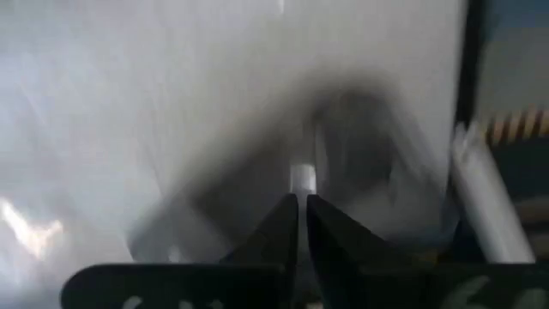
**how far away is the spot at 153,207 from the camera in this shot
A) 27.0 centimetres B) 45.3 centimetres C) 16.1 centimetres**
A)

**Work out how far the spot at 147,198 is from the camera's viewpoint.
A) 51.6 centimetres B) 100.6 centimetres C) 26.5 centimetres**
C)

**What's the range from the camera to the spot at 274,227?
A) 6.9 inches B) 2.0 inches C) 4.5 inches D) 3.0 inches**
D)

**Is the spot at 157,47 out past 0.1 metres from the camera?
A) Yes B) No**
A)

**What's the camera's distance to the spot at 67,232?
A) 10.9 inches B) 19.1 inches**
A)

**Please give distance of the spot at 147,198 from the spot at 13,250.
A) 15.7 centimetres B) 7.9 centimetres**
A)

